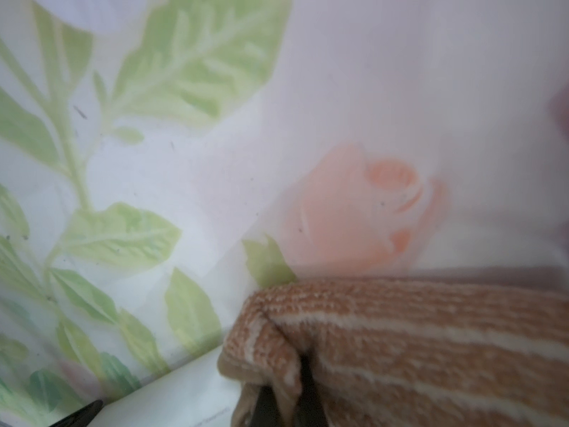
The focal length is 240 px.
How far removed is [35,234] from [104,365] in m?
0.082

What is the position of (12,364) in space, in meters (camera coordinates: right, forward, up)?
(-0.197, 0.173, -0.102)

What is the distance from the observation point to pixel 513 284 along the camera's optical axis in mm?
68

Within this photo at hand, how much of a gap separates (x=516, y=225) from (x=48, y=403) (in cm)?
30.9

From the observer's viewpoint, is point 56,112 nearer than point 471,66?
No

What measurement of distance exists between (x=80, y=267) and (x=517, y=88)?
0.166 metres

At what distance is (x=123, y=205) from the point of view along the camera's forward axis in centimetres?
9.3

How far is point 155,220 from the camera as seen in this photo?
0.091m

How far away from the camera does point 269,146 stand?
70 mm

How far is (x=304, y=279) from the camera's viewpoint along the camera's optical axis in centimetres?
8.5

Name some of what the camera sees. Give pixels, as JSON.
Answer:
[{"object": "tube", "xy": [173, 399]}, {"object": "cloth", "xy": [450, 351]}]

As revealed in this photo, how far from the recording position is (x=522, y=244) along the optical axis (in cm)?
6.3

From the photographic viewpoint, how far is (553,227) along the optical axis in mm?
60

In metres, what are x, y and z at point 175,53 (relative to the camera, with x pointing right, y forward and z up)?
(-0.030, 0.067, 0.041)

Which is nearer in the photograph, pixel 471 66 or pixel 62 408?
pixel 471 66

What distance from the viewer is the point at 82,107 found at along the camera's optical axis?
8.1 centimetres

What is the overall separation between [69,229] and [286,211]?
9.9 centimetres

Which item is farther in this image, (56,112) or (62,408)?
(62,408)
